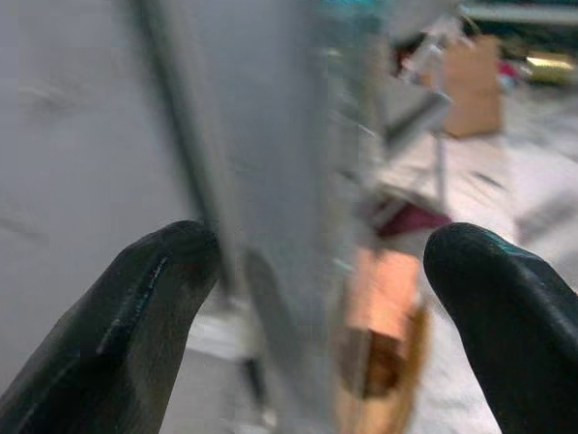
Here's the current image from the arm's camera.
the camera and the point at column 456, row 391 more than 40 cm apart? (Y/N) Y
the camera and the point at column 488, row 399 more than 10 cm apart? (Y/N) N
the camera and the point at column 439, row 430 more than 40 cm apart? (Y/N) Y
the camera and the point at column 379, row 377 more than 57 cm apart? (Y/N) Y
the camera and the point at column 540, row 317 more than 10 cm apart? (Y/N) N
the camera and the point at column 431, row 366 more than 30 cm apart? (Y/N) Y
